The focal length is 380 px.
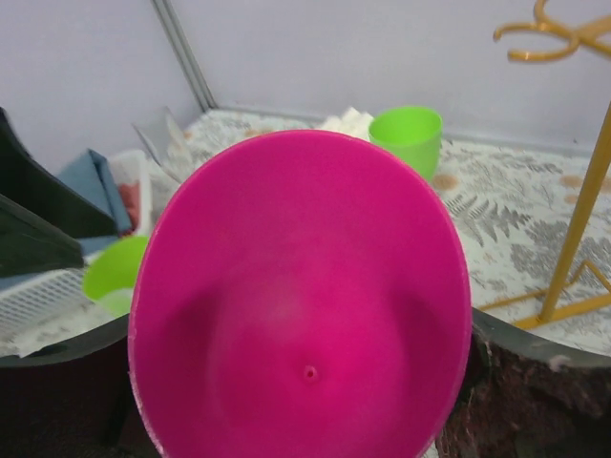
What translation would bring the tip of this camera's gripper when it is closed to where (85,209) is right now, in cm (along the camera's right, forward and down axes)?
(-16.3, 12.3, -3.6)

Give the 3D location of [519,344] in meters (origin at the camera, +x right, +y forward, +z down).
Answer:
(0.041, 0.072, 0.022)

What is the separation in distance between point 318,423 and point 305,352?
0.020m

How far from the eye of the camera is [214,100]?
0.983 meters

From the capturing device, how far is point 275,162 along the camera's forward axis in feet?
0.328

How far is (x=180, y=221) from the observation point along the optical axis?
9.1cm

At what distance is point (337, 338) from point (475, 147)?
60.4 cm

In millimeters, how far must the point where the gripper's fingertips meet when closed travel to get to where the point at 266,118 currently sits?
745

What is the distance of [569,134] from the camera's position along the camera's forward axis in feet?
1.940

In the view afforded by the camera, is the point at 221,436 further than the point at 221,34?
No

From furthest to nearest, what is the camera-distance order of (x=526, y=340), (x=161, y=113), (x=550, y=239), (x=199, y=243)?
(x=161, y=113), (x=550, y=239), (x=199, y=243), (x=526, y=340)

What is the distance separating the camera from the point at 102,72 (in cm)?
76.2

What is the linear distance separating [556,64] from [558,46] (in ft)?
0.086

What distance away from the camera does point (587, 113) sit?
55.7 centimetres

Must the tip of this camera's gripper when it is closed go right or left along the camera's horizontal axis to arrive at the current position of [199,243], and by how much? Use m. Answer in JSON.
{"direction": "left", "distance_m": 0.028}

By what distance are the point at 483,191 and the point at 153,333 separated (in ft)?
1.835

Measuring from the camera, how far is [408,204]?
94 mm

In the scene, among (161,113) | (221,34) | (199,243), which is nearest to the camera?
(199,243)

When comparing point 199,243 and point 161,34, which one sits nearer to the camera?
point 199,243

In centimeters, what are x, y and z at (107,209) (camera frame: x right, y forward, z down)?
(-30.9, 56.8, -3.7)

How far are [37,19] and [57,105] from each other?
0.470 feet

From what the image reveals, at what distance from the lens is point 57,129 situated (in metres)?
0.722

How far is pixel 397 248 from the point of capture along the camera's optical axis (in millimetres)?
100

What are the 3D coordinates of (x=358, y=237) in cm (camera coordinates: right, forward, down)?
(1.4, 10.9, 0.1)

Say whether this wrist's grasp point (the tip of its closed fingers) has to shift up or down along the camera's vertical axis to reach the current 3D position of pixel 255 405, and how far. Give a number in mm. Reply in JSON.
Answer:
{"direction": "down", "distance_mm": 28}
